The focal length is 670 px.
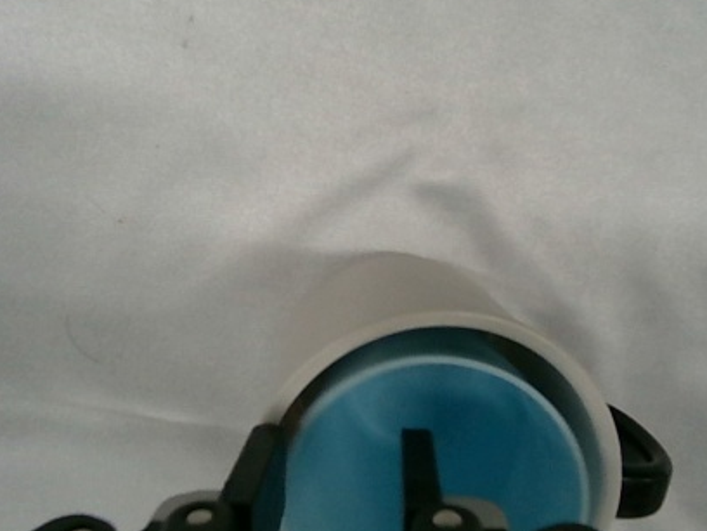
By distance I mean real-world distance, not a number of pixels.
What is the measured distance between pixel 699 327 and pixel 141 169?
0.211 metres

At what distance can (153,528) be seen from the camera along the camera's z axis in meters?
0.126

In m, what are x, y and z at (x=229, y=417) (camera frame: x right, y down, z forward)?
(-0.045, 0.055, 0.248)

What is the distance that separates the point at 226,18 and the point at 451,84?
0.256 ft

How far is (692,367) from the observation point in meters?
0.253

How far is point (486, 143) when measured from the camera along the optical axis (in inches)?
9.10

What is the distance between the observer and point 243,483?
0.136 metres

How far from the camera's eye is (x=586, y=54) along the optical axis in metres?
0.226

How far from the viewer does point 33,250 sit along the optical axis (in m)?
0.231

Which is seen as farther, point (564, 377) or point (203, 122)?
point (203, 122)

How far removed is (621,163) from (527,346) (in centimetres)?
10.2

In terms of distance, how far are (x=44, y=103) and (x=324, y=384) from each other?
13.6 cm

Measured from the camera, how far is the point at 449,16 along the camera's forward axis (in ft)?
0.726

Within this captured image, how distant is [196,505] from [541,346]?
8.8 centimetres

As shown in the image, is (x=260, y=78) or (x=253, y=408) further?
(x=253, y=408)

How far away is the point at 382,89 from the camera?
0.225 m

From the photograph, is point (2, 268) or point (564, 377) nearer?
point (564, 377)

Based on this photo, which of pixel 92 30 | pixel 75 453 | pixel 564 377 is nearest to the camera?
pixel 564 377

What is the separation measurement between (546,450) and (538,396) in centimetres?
1.7

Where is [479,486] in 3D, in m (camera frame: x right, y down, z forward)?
(0.035, 0.060, 0.186)

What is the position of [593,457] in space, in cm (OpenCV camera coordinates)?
(6.1, 4.9, 17.0)

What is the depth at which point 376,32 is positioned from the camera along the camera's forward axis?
221mm

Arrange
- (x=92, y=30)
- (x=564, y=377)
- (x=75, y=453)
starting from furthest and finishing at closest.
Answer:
(x=75, y=453) → (x=92, y=30) → (x=564, y=377)
